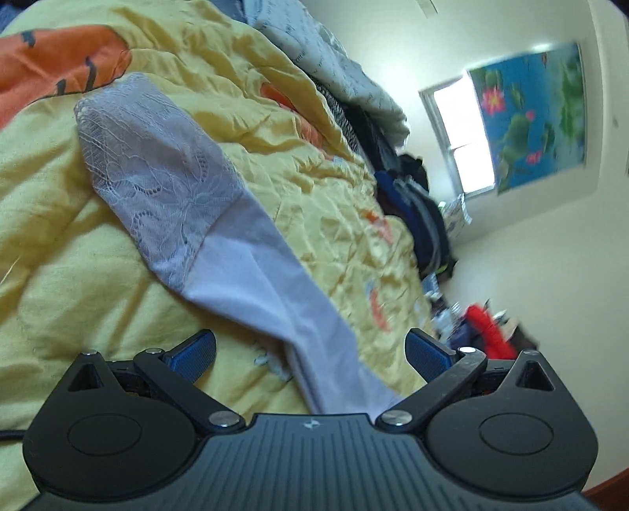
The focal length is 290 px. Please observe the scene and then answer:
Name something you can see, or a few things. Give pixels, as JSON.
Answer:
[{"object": "lace cuff", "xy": [157, 168]}]

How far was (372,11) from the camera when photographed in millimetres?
1244

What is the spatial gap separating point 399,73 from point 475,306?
1.650 metres

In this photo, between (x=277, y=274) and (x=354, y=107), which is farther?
(x=354, y=107)

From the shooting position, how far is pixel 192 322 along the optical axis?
0.131 meters

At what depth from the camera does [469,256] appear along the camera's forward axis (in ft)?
8.607

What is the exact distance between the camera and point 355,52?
147.5 cm

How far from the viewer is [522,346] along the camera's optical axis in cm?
148.3

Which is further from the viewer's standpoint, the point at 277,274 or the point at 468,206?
the point at 468,206

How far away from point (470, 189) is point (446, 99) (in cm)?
89.5

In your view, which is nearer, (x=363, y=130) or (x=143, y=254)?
(x=143, y=254)

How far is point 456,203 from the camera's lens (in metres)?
2.006

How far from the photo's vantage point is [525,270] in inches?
85.88

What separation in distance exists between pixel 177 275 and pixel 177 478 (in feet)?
0.332

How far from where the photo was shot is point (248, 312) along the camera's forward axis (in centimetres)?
14.5

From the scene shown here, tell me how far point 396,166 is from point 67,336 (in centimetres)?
96.2

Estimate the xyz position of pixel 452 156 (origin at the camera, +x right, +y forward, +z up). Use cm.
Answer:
(111.4, 202.1, 82.7)

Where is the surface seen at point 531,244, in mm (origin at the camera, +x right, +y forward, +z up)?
(2150, 2276, 166)
